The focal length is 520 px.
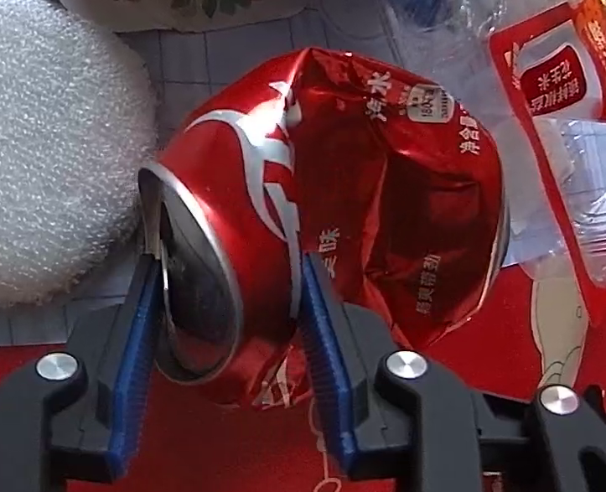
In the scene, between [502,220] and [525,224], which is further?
[525,224]

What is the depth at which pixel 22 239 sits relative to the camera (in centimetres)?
11.5

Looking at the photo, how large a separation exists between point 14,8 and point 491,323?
0.738 feet

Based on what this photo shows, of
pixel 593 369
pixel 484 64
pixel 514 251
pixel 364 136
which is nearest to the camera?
pixel 364 136

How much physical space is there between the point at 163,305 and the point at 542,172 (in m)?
0.143

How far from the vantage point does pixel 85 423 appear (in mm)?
70

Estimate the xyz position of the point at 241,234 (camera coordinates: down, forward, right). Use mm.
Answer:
(-2, 96, -11)

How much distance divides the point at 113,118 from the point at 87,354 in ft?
0.236

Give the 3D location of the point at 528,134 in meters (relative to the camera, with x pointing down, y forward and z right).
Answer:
(-0.037, 0.175, 0.084)

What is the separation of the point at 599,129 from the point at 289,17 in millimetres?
230

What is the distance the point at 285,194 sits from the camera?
0.100 meters

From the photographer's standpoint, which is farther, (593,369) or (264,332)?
(593,369)

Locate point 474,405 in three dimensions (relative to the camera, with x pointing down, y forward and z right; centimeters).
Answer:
(2.7, 7.9, 2.8)

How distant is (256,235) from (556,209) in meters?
0.135

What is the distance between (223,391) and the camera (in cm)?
11.4

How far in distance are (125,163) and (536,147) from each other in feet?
0.470

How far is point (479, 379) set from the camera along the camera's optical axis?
22.1 centimetres

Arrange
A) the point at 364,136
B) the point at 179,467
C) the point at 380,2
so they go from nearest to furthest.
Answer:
the point at 364,136 → the point at 179,467 → the point at 380,2

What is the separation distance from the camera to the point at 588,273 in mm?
191

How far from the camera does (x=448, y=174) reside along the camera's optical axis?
0.131 metres

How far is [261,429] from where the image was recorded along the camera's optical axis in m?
0.166

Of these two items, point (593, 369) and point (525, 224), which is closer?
point (525, 224)

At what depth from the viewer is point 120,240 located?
0.136 meters
